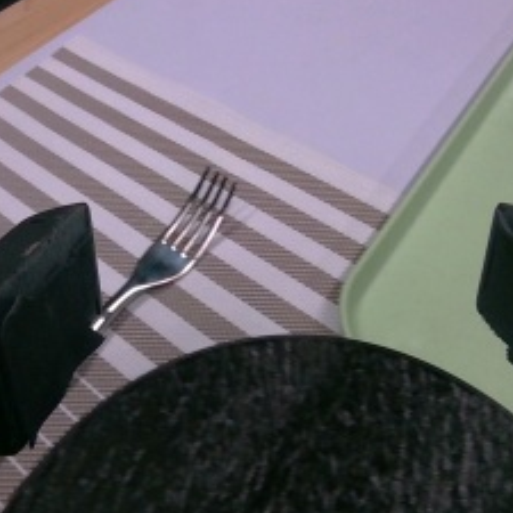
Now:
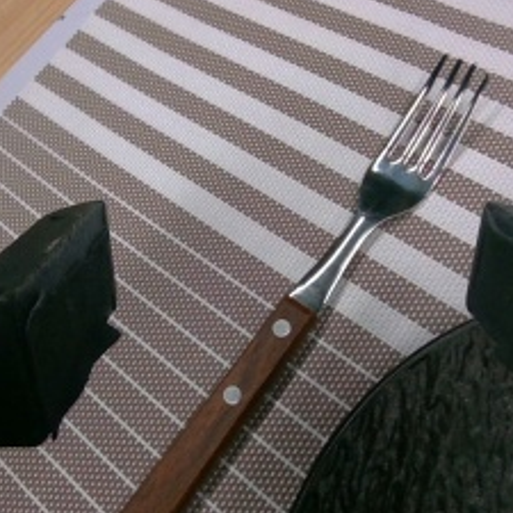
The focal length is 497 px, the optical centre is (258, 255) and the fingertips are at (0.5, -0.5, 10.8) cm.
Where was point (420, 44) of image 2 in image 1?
[198, 155]
